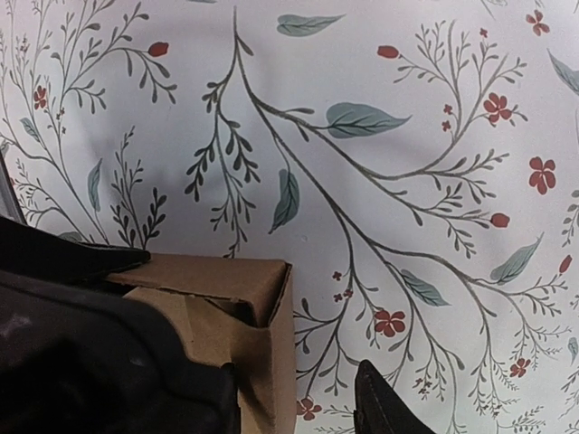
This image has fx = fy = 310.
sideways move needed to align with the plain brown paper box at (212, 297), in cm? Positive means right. -2.6
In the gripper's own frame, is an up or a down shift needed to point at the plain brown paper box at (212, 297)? up
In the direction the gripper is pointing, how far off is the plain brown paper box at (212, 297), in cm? 1.2
